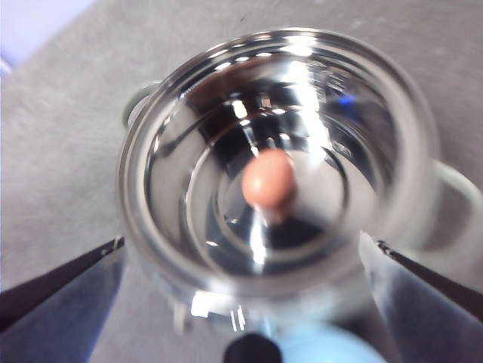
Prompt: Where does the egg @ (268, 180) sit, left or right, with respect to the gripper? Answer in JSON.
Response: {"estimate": "right"}

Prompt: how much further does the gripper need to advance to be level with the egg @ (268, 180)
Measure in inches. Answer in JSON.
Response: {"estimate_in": 6.0}

